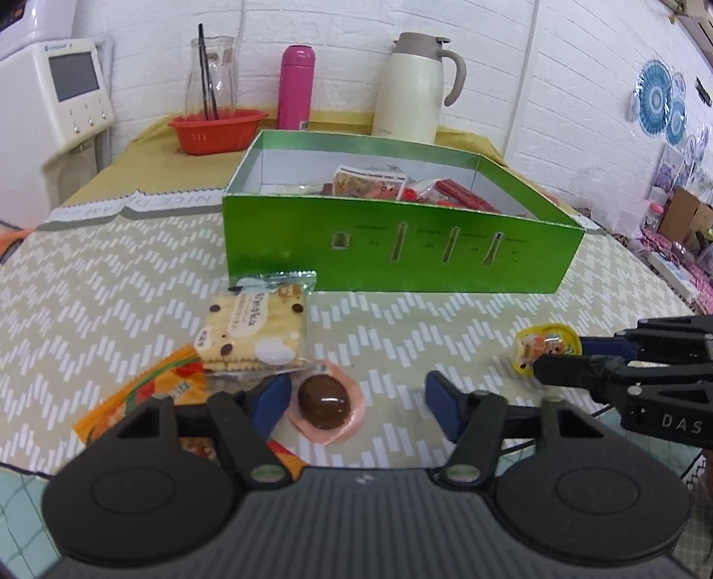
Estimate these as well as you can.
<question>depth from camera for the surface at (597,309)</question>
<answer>26.4 cm</answer>
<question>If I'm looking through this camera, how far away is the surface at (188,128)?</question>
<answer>42.3 cm</answer>
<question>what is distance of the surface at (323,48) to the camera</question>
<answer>53.2 cm</answer>
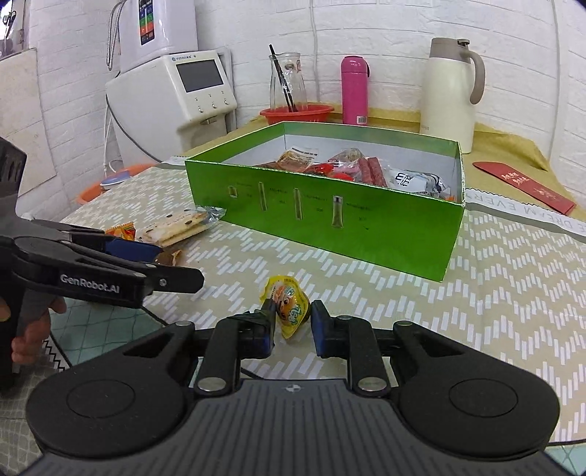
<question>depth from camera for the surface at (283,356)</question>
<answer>15.3 cm</answer>
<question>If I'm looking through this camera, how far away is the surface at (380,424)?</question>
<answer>4.2 cm</answer>
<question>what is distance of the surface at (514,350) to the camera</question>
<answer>12.6 cm</answer>
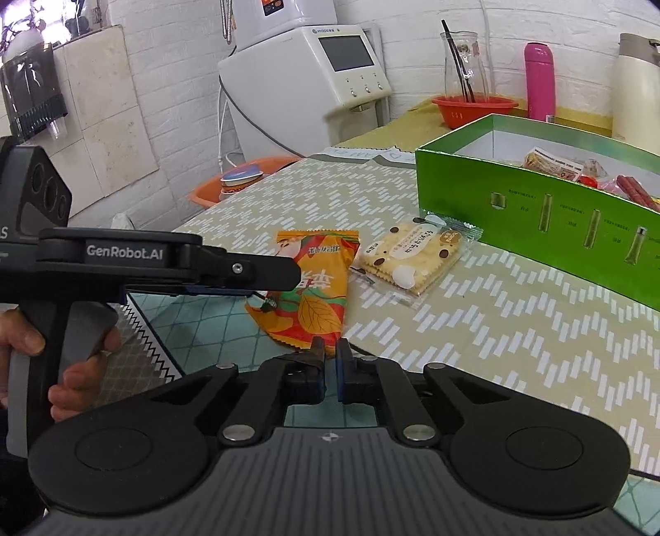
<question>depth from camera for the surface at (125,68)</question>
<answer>60.3 cm</answer>
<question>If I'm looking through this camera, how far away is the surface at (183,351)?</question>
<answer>19.1 cm</answer>
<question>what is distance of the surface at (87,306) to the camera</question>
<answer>12.0 cm</answer>
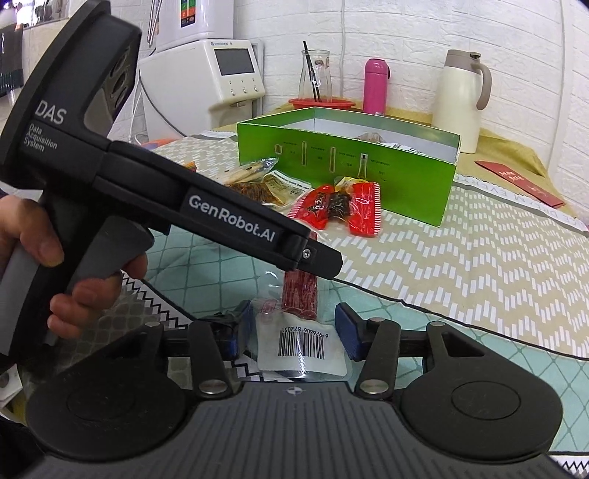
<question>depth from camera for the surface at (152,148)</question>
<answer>76.4 cm</answer>
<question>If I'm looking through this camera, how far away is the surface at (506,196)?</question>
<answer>33.6 cm</answer>
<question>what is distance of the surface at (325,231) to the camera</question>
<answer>24.6 cm</answer>
